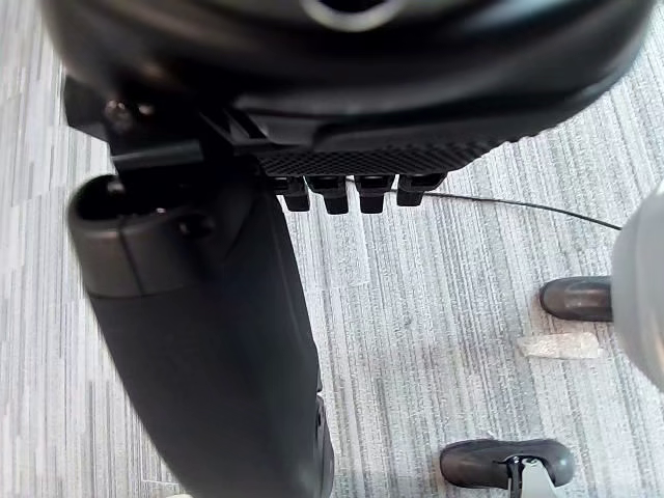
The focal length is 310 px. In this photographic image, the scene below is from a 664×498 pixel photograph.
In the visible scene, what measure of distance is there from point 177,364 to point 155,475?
90.7cm

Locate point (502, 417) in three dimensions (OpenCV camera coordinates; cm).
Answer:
(26.5, 26.3, 50.2)

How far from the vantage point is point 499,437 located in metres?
0.500

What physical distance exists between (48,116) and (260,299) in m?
1.595

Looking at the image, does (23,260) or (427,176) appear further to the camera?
(23,260)

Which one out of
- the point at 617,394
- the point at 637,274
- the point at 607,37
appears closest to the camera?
the point at 607,37

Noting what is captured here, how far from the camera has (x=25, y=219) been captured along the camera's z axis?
109.0cm

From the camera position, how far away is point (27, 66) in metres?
1.277

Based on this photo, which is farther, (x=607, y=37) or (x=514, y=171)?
(x=514, y=171)

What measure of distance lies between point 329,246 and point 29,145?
4.328 ft

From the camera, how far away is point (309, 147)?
6.1 cm

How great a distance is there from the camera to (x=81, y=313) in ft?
2.929

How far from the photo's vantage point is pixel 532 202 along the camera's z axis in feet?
1.752

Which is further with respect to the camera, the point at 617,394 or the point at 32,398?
the point at 32,398

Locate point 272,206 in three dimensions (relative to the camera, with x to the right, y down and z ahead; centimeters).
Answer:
(-1.4, -1.0, 6.6)

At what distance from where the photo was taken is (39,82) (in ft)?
3.953

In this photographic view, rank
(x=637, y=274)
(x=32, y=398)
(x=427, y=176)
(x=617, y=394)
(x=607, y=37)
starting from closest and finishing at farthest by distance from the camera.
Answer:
(x=607, y=37)
(x=427, y=176)
(x=637, y=274)
(x=617, y=394)
(x=32, y=398)

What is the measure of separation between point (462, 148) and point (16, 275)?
1.519m

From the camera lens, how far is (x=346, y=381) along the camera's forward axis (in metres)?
0.592

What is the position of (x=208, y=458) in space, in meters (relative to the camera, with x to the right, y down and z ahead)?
(-0.026, 0.040, 0.062)

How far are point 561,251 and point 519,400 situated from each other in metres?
0.251

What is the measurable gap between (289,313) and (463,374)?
0.546m

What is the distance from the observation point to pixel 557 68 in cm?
4.1
